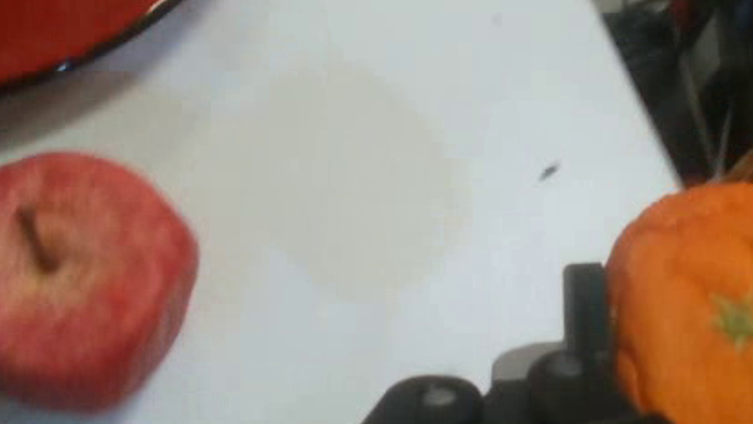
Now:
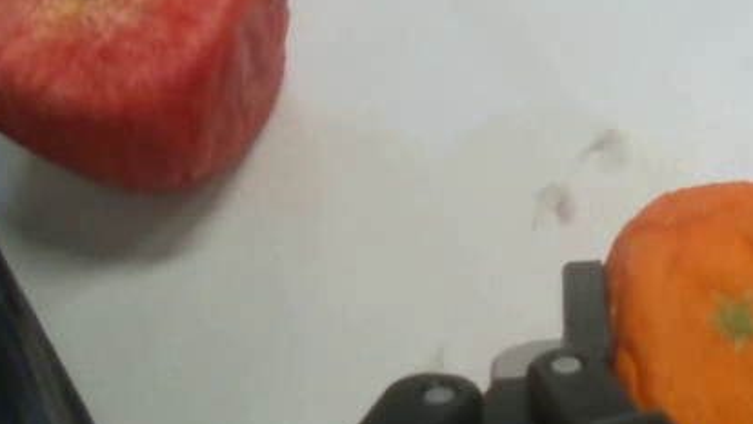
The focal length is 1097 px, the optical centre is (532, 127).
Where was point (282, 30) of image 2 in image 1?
[192, 291]
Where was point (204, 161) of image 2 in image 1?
[119, 400]
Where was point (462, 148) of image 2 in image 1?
[326, 383]
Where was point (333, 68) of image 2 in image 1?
[226, 310]
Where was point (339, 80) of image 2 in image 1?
[230, 321]
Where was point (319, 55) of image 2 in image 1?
[215, 299]
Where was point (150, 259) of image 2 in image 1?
out of view
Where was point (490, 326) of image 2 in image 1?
out of view
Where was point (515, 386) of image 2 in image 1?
on the gripper
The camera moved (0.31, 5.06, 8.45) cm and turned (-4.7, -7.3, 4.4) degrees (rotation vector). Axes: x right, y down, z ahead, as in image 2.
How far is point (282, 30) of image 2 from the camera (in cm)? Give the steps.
Same point in image 1: (192, 291)
Lens distortion: small
Corrected for the turn = (192, 291) rotated by (4.7, 7.3, -4.4) degrees = (352, 216)
Parallax in y = 216 - 30 = 186 px
Pixels from centre = 216 - 127 = 89 px
Depth = (focal length × move down - pixels from centre × move ahead) / parallax = (1097 × 5.06 - 89 × 8.45) / 186 = (5550.82 - 752.05) / 186 = 4798.77 / 186 = 25.8 cm
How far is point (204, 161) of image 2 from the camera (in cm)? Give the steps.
Same point in image 1: (119, 400)
Lens distortion: small
Corrected for the turn = (119, 400) rotated by (4.7, 7.3, -4.4) degrees = (295, 322)
Parallax in y = 322 - 161 = 161 px
Pixels from centre = 322 - 127 = 195 px
Depth = (focal length × move down - pixels from centre × move ahead) / parallax = (1097 × 5.06 - 195 × 8.45) / 161 = (5550.82 - 1647.75) / 161 = 3903.07 / 161 = 24.2 cm
